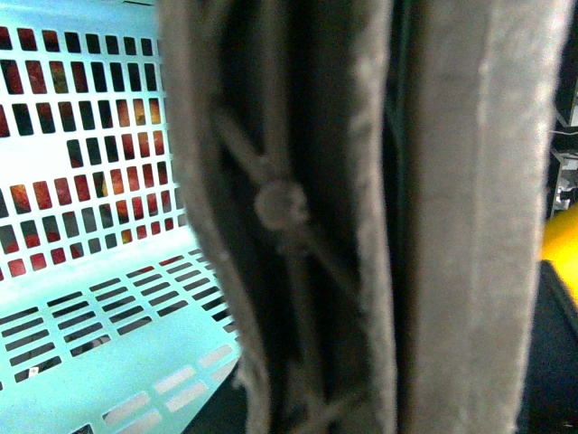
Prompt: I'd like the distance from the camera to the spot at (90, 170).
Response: 0.256 metres

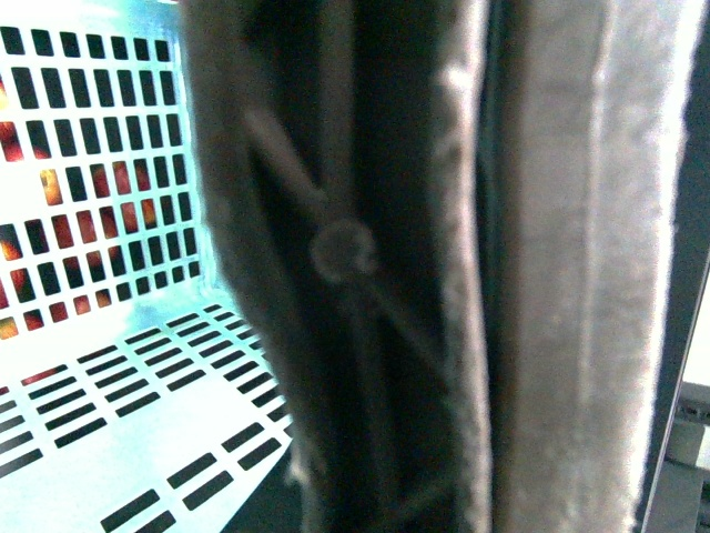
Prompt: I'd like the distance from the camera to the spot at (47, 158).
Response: 0.249 metres

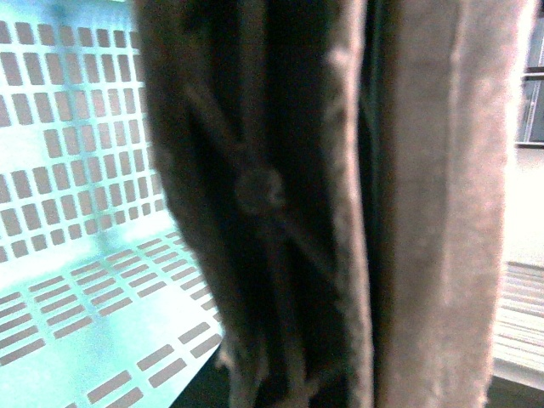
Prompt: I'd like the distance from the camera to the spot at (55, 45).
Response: 0.231 metres

